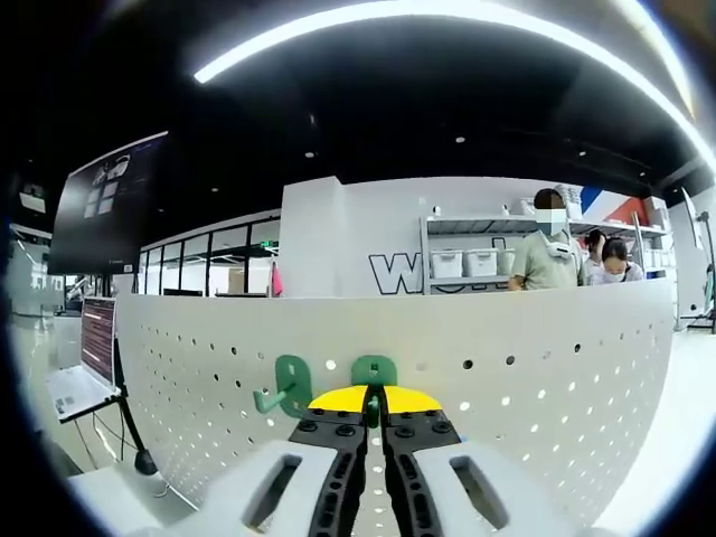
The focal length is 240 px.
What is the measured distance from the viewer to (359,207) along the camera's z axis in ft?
9.162

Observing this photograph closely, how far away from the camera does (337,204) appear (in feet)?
8.871

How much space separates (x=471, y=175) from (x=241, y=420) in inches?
127.97

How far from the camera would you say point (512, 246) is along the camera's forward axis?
2473 millimetres

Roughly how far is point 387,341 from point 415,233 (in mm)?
2622

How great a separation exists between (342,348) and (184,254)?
5.656 metres

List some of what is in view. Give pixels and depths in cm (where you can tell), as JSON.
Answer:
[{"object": "pegboard", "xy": [537, 358], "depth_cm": 10.7}, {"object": "green hook", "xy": [374, 371], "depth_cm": 12.0}, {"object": "laptop", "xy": [84, 375]}]

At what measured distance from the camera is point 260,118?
5.975ft

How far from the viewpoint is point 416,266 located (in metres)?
2.609

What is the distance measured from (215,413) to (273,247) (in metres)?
3.620

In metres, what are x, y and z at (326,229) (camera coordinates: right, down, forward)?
(-0.520, -0.512, 2.633)

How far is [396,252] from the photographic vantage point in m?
2.662

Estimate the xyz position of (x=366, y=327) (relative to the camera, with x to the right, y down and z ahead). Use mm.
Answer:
(-3, 28, 127)

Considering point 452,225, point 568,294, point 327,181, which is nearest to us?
point 568,294

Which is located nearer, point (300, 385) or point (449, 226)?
point (300, 385)

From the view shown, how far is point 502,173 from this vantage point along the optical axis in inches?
102.49

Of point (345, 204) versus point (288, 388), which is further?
point (345, 204)

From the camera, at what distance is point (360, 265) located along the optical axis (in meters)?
2.705
